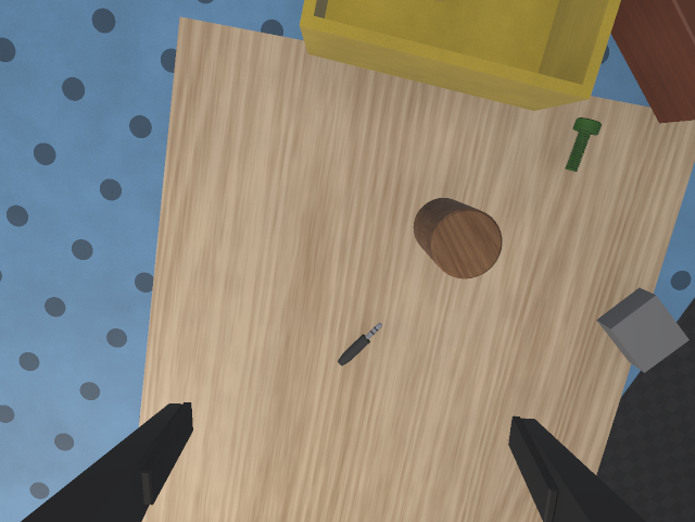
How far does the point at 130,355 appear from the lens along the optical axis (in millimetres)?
343

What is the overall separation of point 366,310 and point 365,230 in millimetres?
55

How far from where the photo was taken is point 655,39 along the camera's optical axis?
0.273 m

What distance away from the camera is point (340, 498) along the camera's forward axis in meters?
0.369

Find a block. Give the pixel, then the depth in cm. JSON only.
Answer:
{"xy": [643, 330], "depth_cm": 32.6}

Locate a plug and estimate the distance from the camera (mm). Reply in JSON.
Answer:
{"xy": [357, 346], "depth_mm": 337}

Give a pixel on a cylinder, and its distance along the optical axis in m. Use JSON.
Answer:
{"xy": [458, 237], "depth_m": 0.263}

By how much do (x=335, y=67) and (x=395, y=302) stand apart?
154 mm

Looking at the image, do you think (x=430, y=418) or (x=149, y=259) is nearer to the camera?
(x=149, y=259)

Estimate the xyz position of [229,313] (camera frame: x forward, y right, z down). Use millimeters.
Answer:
(338, -79, 35)

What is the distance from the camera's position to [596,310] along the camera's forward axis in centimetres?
34.2

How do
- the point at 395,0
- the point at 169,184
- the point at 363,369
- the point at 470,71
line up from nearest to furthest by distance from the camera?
the point at 470,71 < the point at 395,0 < the point at 169,184 < the point at 363,369

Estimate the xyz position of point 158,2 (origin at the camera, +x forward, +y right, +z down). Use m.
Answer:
(0.297, -0.112, -0.152)

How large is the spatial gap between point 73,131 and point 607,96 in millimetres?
333

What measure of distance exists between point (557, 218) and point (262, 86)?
20.6 cm

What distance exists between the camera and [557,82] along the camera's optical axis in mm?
243

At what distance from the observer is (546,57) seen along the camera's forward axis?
298 millimetres

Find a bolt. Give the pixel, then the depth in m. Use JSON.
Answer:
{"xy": [581, 140], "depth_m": 0.308}

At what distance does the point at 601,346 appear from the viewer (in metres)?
0.348

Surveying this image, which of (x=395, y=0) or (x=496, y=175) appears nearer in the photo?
(x=395, y=0)

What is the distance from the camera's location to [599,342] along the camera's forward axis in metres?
0.347
